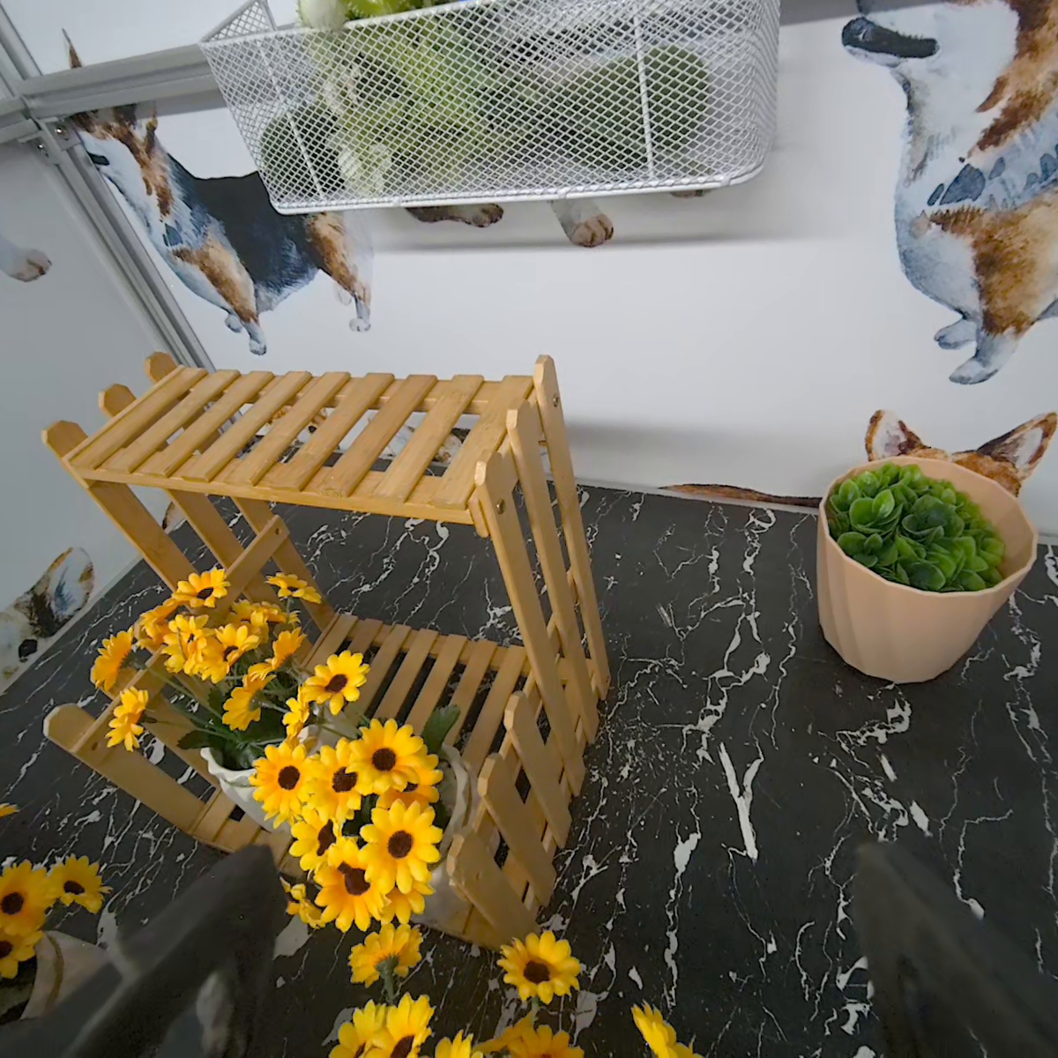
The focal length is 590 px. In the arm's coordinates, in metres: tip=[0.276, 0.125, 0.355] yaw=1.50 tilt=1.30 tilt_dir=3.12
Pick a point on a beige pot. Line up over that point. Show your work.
Beige pot: pixel (901, 632)
Where the gripper would land: below the image
Gap right in the image: about 0.189 m
Gap up in the image: about 0.233 m
Image right, in the arm's axes = (cos(yaw), sin(yaw)) = (cos(1.50), sin(1.50)) = (0.071, 0.997)
Image up, in the arm's axes = (-sin(yaw), cos(yaw)) = (-0.997, 0.071)
Move = gap right * image right + gap up * image up = 0.189 * (0.071, 0.997) + 0.233 * (-0.997, 0.071) = (-0.219, 0.205) m
Goal = tip + move = (0.276, 0.125) + (-0.219, 0.205) = (0.057, 0.330) m
Length of the move = sqrt((-0.219)^2 + 0.205^2) = 0.300 m
Lined up before moving (within 0.02 m)? 0.300 >= 0.02, so no
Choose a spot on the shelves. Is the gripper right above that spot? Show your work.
Shelves: pixel (331, 441)
Where the gripper would land: below the image
Gap right in the image: about -0.143 m
Gap up in the image: about 0.230 m
Image right, in the arm's axes = (cos(yaw), sin(yaw)) = (cos(1.50), sin(1.50)) = (0.071, 0.997)
Image up, in the arm's axes = (-sin(yaw), cos(yaw)) = (-0.997, 0.071)
Move = gap right * image right + gap up * image up = -0.143 * (0.071, 0.997) + 0.230 * (-0.997, 0.071) = (-0.239, -0.126) m
Goal = tip + move = (0.276, 0.125) + (-0.239, -0.126) = (0.037, -0.001) m
Length of the move = sqrt((-0.239)^2 + (-0.126)^2) = 0.270 m
Lined up (within 0.02 m)? 0.270 >= 0.02, so no
